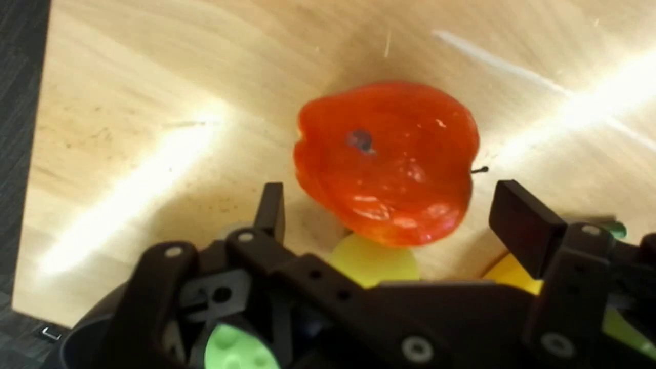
* **3D distance between the spot at (557,236) and the spot at (437,58):** 10.4 cm
* **the spot at (435,146) range from camera:** 15.2 cm
* **distance to the spot at (429,252) minus distance to the spot at (536,186):** 3.9 cm
